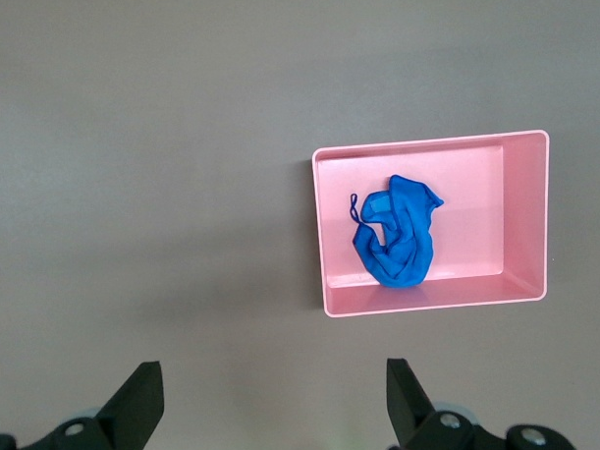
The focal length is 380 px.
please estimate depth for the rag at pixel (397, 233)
approximately 606 millimeters
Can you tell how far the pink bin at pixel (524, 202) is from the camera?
approximately 567 millimeters
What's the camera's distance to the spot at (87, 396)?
approximately 689 millimeters
